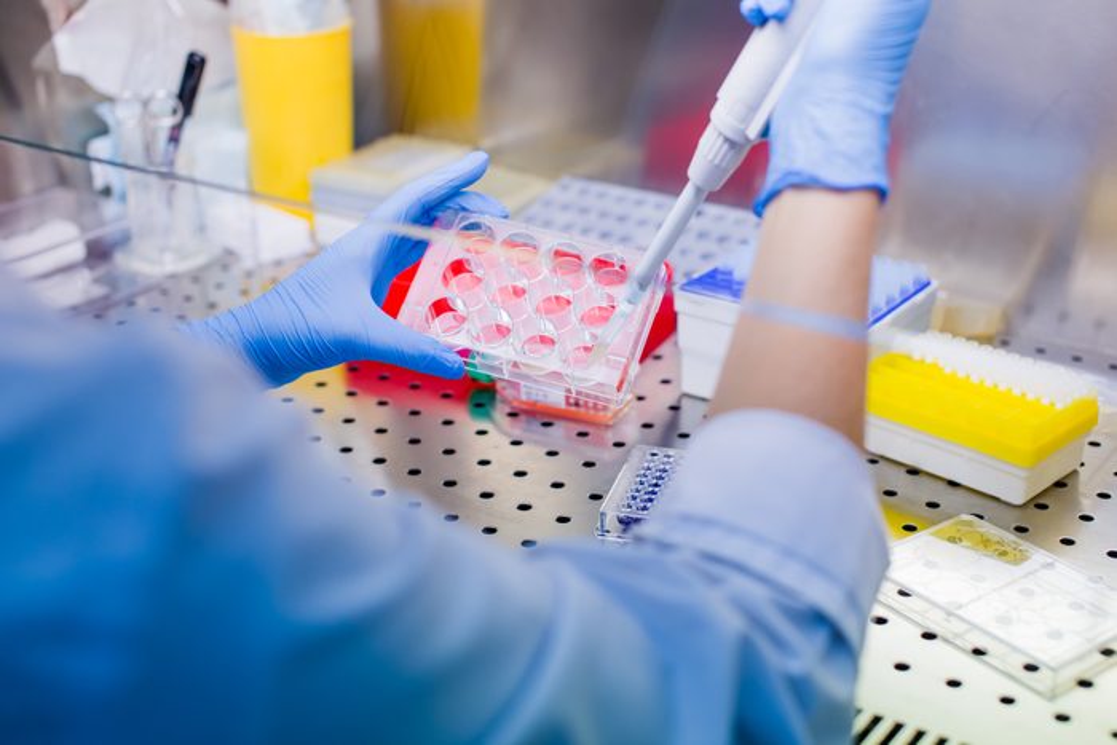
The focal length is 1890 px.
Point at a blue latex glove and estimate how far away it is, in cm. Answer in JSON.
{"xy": [353, 291], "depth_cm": 106.3}
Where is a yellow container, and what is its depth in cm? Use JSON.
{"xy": [294, 104], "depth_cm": 141.1}
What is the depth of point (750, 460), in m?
0.77
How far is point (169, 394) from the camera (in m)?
0.66
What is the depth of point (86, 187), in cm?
146.2
